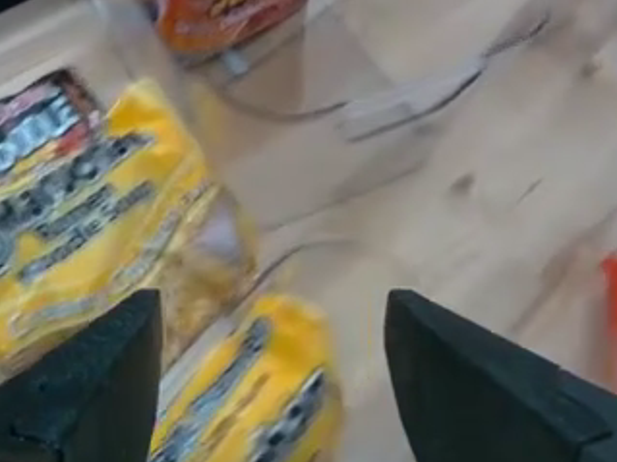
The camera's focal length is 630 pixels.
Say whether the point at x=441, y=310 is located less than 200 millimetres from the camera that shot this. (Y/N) Y.
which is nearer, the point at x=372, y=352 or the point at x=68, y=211 The point at x=68, y=211.
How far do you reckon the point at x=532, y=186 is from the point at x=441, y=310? 301 millimetres.
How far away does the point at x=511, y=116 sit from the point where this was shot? 403 millimetres.
